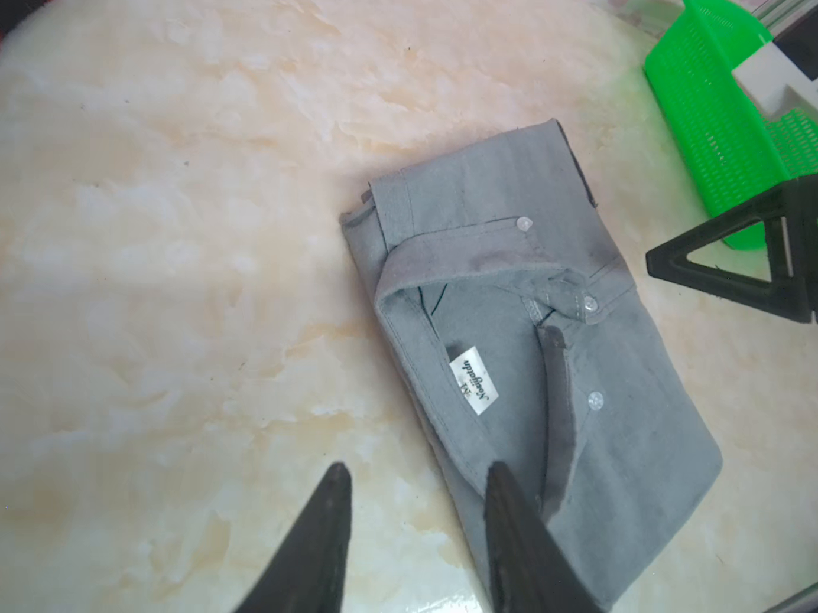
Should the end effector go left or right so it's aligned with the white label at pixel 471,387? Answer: right
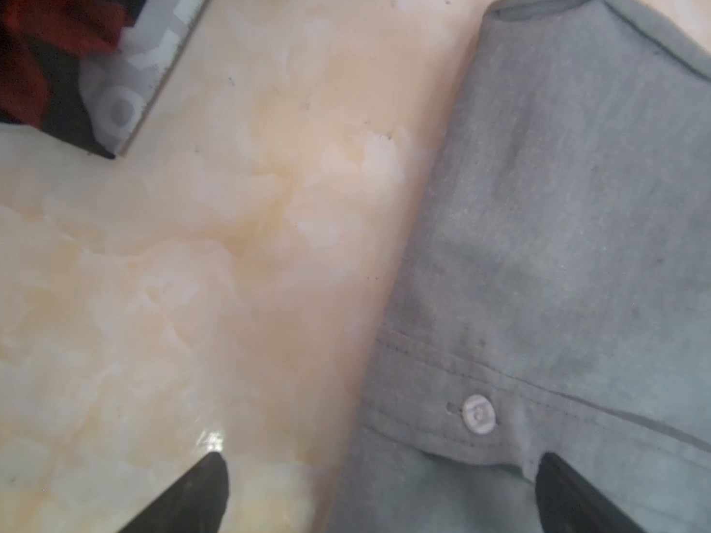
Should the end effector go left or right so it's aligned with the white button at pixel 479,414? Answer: right
